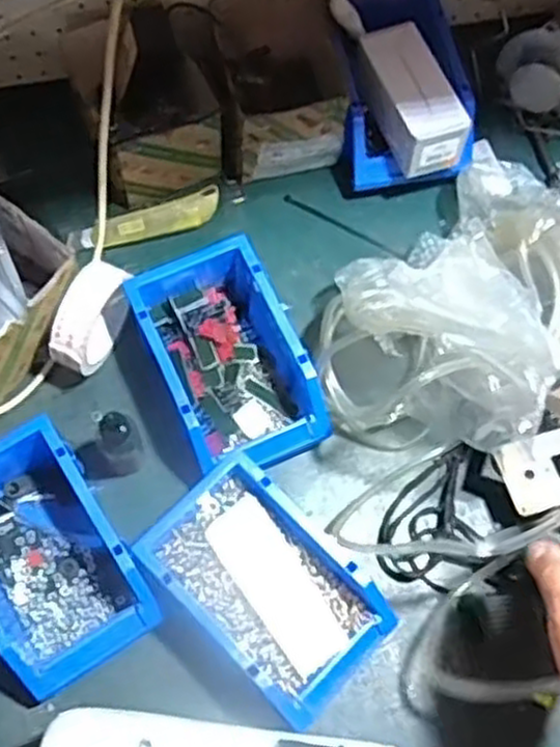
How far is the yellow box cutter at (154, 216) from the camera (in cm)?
75.8
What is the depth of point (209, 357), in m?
0.647
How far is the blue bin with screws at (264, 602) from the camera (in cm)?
62.2
